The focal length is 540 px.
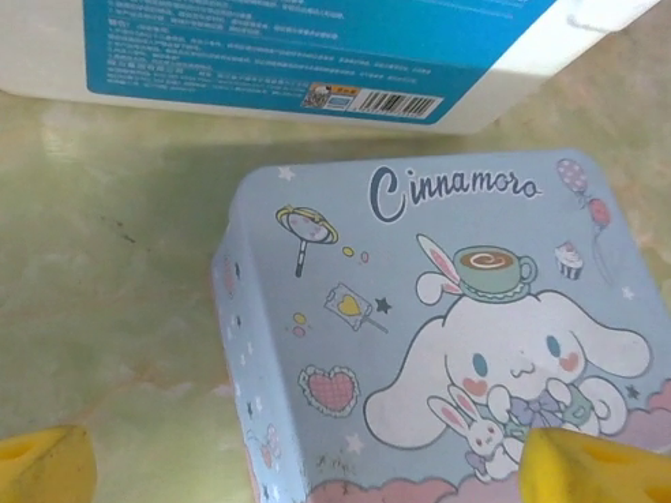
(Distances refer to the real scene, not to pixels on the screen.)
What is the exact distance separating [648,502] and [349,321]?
11.4 cm

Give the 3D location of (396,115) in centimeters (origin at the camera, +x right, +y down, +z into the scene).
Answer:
(3.2, -7.4, 29.2)

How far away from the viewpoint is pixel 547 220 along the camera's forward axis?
0.228 meters

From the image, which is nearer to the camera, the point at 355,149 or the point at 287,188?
the point at 287,188

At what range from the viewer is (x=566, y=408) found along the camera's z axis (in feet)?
0.641

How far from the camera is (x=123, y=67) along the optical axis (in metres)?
0.223

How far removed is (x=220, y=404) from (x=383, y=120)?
0.561 feet

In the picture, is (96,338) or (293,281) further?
(96,338)

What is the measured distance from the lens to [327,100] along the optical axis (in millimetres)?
268

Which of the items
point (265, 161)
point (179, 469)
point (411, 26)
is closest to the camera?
point (179, 469)

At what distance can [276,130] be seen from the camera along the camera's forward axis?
287mm

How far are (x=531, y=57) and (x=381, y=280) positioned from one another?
0.483 ft

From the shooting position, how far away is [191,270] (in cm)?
23.9

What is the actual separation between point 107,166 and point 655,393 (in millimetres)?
250

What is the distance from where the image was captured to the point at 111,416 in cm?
20.4

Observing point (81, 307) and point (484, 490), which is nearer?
point (484, 490)

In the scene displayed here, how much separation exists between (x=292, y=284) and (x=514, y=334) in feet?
0.281

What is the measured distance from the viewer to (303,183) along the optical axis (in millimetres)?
189

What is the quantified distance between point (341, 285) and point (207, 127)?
13.7 cm

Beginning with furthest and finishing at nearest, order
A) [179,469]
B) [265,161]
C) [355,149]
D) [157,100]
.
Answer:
[355,149], [265,161], [157,100], [179,469]

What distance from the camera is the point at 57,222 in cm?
22.5

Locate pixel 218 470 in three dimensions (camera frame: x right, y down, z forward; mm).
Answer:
(-47, 88, 212)

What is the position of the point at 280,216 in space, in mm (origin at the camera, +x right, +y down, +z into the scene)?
(-19, -12, 180)
